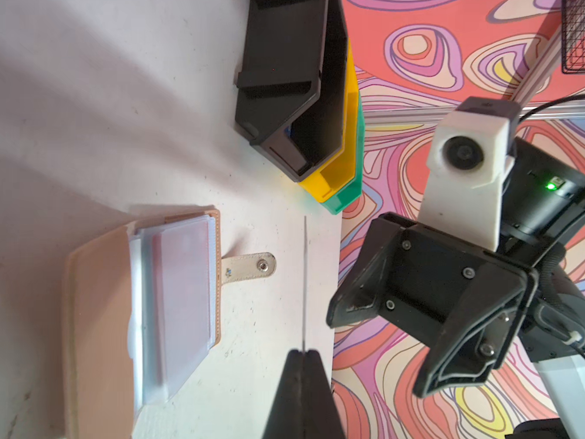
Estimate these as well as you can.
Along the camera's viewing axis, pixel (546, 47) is 22 inches out.
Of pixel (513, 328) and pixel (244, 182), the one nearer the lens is pixel (513, 328).
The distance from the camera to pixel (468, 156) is 7 inches.
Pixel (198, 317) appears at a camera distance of 8 inches.
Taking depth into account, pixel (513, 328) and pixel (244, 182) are 9 inches apart.
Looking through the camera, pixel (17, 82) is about 4 inches away.
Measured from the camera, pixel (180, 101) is 7 inches away.
